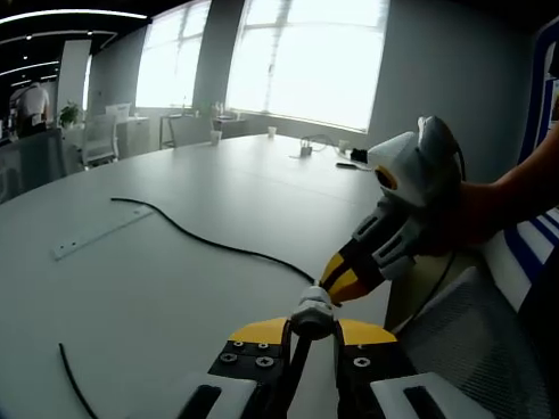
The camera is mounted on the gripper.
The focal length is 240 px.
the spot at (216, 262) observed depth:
42.9 centimeters.
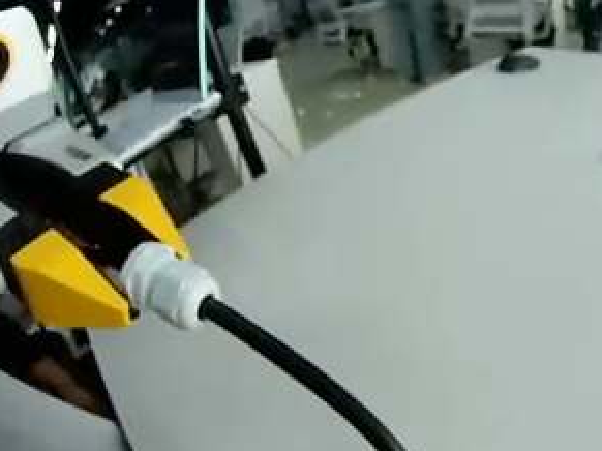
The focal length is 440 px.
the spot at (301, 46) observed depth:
509.4 centimeters.
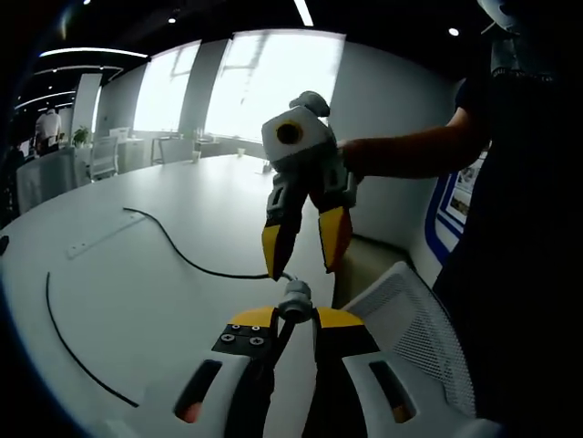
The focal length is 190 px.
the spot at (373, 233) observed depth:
242.5 centimeters.
